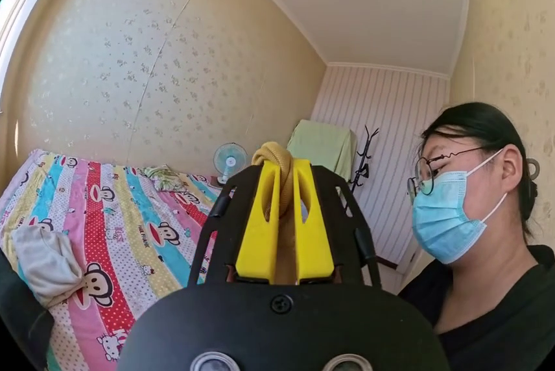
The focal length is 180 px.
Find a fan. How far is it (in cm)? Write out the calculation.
Location: (229, 158)
Endpoints: (216, 170), (243, 147)
Size in the image = √((243 - 216)² + (170 - 147)²) = 35 px
Actual size ≈ 38.7 cm
Distance from the camera = focal length · actual size / size in the image = 180 · 38.7 / 35 = 199.0 cm
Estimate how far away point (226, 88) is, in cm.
190.4
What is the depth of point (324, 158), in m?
2.63
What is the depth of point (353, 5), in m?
1.64
